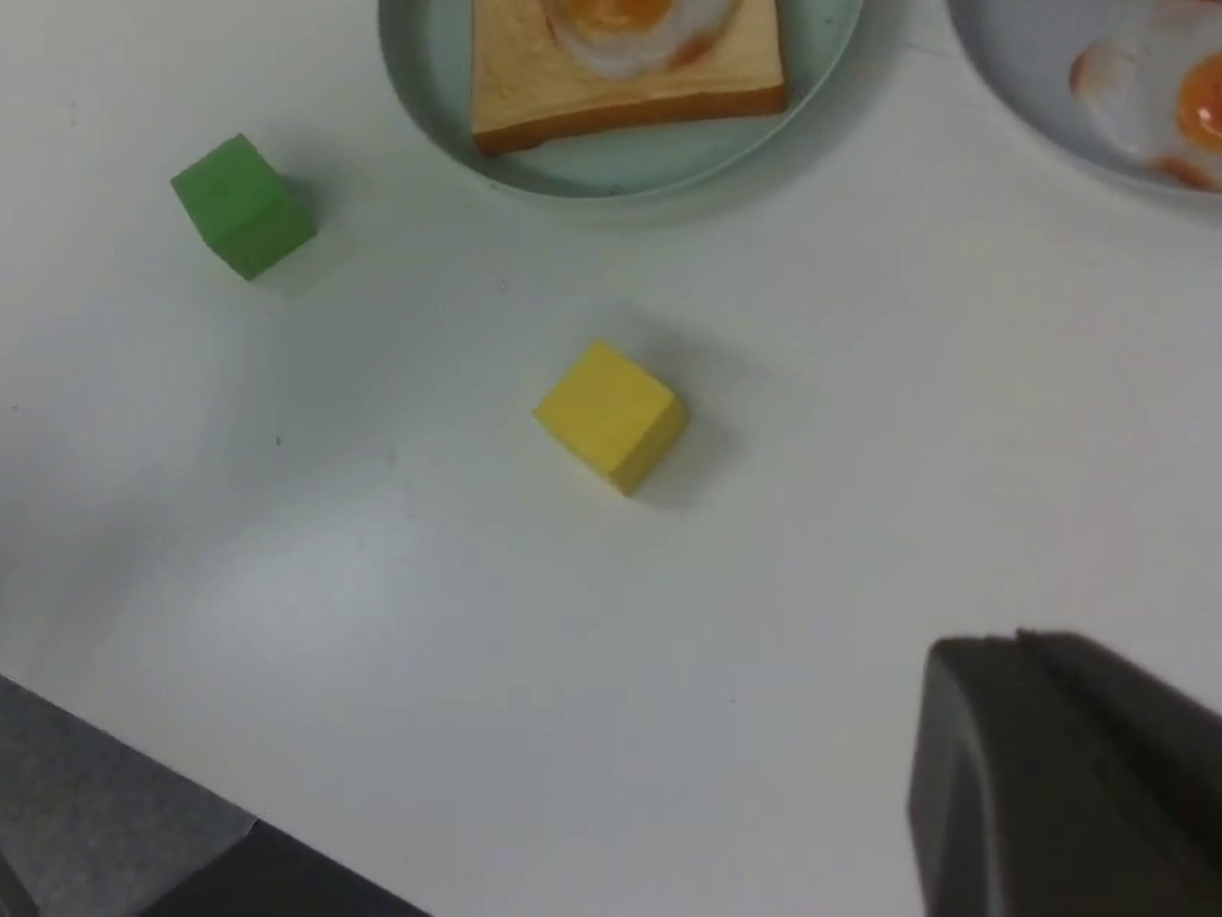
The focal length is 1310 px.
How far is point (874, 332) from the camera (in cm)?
45.5
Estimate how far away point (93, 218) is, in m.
0.55
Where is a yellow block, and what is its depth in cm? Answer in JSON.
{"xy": [611, 413], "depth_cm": 43.4}
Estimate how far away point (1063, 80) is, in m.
0.46
